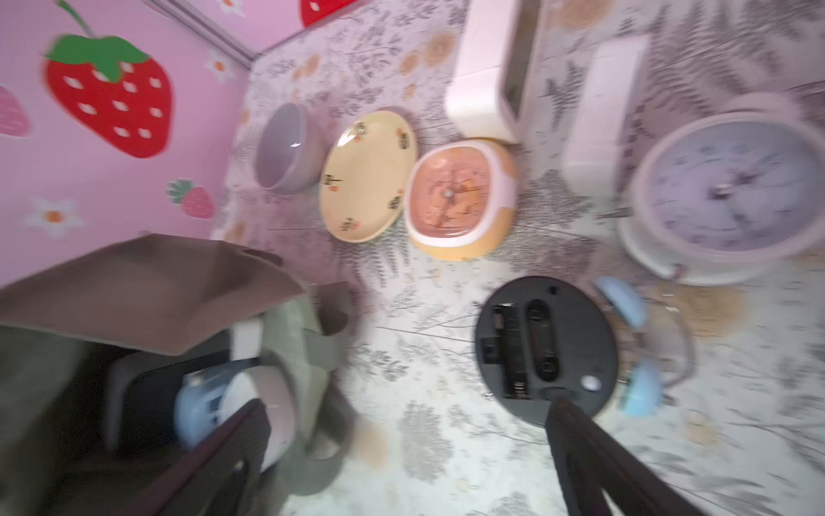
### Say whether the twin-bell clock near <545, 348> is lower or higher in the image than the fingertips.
Higher

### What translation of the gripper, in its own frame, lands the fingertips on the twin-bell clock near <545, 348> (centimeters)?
Right 8.3 centimeters, down 4.0 centimeters, forward 7.3 centimeters

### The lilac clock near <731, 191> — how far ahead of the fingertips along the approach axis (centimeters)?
Approx. 8.4 centimeters

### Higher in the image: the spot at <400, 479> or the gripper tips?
The gripper tips

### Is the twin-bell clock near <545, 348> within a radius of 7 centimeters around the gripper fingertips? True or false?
False

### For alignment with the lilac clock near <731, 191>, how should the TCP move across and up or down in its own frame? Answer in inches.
Right 6.5 inches, up 1.9 inches

